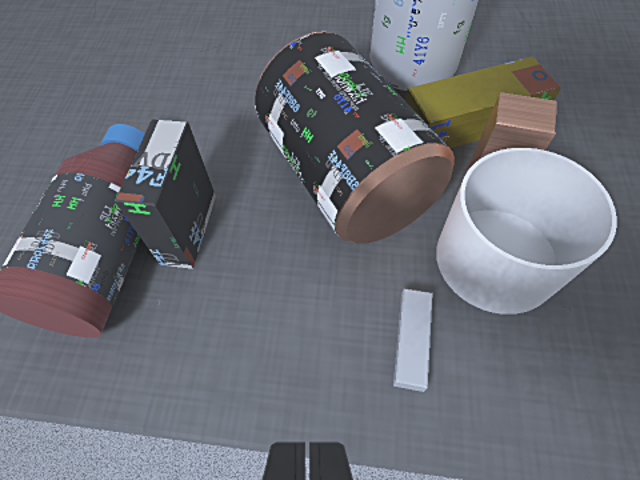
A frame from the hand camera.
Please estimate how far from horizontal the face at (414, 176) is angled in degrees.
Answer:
90
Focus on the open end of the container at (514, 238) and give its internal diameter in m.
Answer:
0.065
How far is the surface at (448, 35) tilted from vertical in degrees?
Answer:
0
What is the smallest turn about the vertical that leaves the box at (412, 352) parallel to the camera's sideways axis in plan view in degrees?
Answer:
80
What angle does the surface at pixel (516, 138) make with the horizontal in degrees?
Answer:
90
